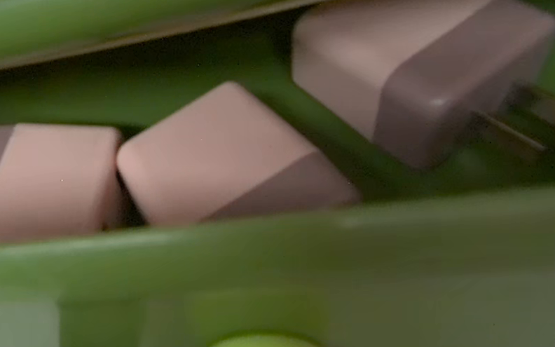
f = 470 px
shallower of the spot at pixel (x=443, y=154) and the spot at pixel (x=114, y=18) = spot at pixel (x=114, y=18)
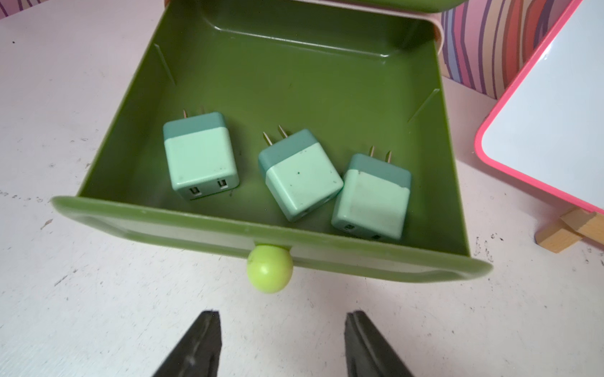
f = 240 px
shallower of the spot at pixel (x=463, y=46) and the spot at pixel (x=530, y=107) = spot at pixel (x=530, y=107)
